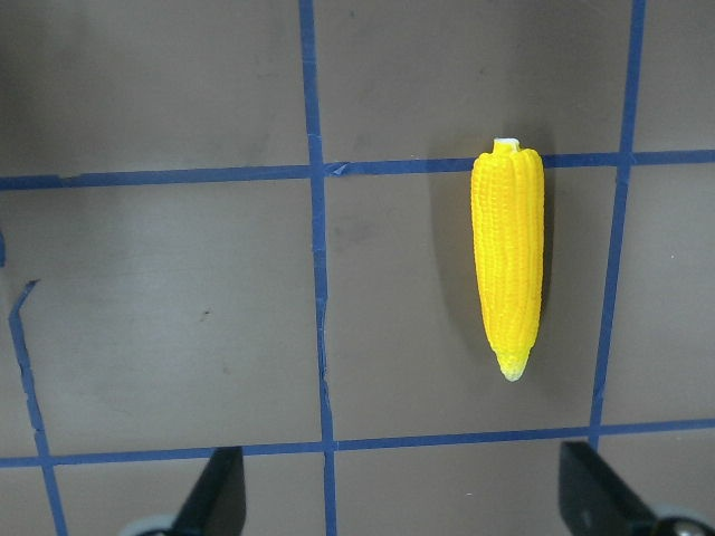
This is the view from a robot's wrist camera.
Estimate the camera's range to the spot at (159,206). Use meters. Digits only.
0.391
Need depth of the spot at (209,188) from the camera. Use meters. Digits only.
0.389
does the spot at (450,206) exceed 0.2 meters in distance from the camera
Yes
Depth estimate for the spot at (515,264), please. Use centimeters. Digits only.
36.9
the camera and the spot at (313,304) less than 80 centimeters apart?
Yes
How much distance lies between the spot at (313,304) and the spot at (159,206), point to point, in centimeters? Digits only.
13.9
